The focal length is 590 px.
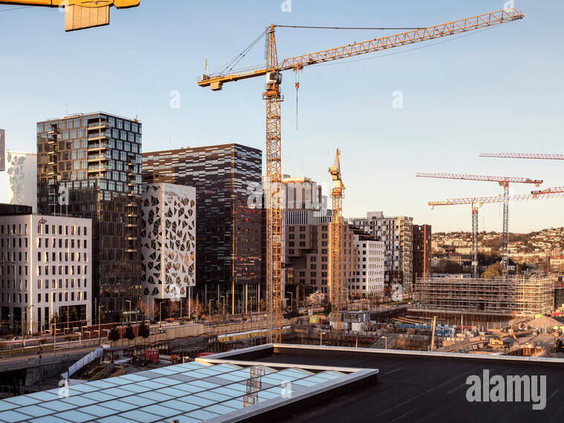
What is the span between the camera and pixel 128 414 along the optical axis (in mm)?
11847

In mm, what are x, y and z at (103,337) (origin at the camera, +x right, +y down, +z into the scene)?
(-22369, 15821, 73206)

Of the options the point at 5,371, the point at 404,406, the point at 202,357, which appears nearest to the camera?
the point at 404,406

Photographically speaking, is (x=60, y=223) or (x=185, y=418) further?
(x=60, y=223)

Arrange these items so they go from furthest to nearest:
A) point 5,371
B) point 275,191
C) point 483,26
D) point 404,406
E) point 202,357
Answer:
point 275,191, point 483,26, point 5,371, point 202,357, point 404,406

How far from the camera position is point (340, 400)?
15.0m

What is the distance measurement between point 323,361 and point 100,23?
39.0 m

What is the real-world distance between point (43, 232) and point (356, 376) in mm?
66726

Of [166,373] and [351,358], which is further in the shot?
[351,358]

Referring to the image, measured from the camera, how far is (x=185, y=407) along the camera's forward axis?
12561 mm

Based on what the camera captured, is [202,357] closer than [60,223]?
Yes

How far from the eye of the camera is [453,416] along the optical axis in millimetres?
13357

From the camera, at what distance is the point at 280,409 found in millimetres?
12866

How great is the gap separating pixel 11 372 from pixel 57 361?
166 inches

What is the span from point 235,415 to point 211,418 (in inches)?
20.4

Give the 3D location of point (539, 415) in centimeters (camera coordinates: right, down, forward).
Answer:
(600, 476, 1342)

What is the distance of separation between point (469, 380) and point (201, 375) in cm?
808

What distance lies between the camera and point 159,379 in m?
15.2

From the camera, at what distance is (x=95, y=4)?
1968 inches

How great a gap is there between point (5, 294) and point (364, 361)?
215 feet

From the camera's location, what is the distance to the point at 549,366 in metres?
19.9

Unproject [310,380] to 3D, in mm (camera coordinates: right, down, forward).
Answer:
(809, 4780, 16402)

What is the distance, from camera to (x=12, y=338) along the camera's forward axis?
68257mm
